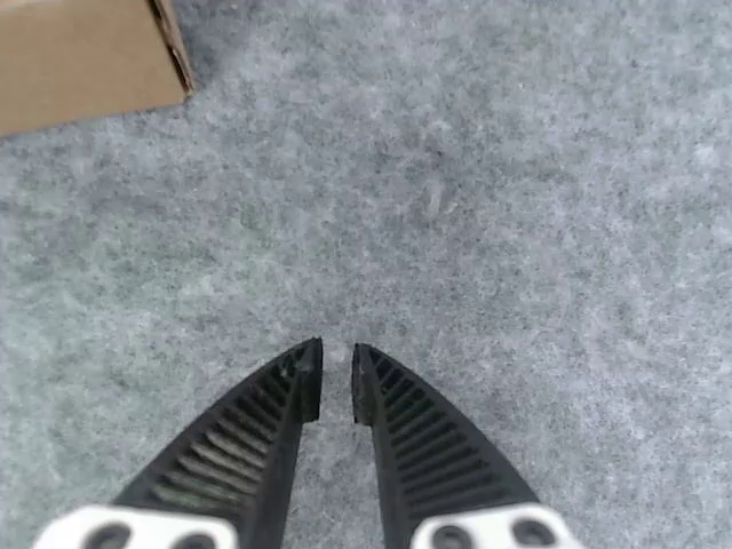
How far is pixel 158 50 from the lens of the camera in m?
0.163

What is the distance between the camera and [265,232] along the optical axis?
0.651 ft

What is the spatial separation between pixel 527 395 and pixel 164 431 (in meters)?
0.139

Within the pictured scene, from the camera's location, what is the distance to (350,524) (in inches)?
7.67

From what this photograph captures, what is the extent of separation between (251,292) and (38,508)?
0.106 meters

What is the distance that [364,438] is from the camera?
0.197 m

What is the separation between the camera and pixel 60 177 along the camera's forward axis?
0.190 metres

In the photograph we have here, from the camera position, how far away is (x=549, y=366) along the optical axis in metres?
0.209

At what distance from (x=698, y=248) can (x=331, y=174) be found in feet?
0.518

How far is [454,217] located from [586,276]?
0.060m

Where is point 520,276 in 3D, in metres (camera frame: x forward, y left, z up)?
(0.210, -0.059, 0.000)

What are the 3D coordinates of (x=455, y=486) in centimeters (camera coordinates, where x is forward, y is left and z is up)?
(8.9, -1.4, -3.6)

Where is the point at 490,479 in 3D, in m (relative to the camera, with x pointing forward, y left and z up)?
(0.090, -0.020, -0.036)

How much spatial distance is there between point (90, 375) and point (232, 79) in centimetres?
12.2

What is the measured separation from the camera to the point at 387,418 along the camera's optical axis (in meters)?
0.107

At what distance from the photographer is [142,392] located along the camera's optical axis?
189mm

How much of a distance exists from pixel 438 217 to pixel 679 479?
14.6 cm

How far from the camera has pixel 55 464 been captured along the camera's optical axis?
18.3cm
